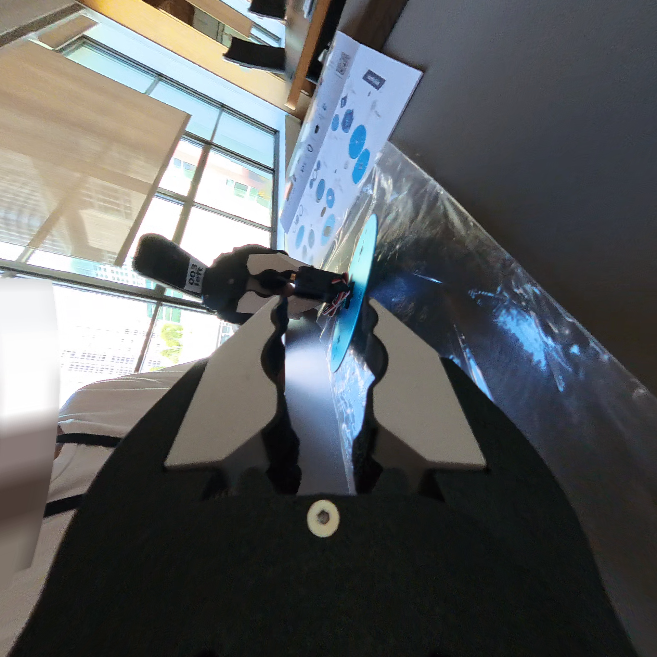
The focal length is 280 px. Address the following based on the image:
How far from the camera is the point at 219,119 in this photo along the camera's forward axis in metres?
3.760

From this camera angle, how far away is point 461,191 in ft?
0.521

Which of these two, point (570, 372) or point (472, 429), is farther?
point (570, 372)

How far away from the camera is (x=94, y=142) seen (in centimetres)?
223.5

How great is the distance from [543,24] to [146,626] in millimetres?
245

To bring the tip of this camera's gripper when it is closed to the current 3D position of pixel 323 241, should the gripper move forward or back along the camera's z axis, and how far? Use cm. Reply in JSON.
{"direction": "forward", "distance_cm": 20.0}

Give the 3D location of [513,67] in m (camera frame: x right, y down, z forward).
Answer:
(0.095, -0.135, 0.142)

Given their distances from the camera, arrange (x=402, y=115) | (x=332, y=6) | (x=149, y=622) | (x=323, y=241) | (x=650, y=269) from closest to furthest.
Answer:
(x=149, y=622) → (x=650, y=269) → (x=402, y=115) → (x=323, y=241) → (x=332, y=6)

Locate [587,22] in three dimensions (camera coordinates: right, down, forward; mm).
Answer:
(107, -127, 114)

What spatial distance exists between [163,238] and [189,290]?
6.4 cm

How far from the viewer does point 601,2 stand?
111mm

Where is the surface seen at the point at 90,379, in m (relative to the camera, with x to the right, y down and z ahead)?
(-1.440, 0.310, 1.668)

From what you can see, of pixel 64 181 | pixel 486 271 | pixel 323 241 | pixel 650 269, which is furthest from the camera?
pixel 64 181

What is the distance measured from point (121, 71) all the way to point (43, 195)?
9.057 feet

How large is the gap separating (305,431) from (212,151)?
403.2cm

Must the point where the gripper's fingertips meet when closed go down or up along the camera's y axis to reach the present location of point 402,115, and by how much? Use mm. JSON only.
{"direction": "up", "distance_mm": 166}

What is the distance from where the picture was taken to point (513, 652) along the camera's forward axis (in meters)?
0.036

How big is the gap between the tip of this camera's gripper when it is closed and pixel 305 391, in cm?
18.6

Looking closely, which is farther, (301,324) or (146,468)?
(301,324)

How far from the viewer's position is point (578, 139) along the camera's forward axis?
10.9 centimetres

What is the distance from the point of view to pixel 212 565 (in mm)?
44

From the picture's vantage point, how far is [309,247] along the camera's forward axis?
1.316ft

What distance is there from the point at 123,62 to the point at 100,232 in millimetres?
3262

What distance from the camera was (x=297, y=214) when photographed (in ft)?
1.592

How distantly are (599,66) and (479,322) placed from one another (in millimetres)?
107

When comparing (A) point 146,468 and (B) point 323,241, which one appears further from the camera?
(B) point 323,241

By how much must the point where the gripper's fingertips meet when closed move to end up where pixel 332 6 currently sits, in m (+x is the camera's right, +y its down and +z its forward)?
(0.012, -0.859, 0.596)
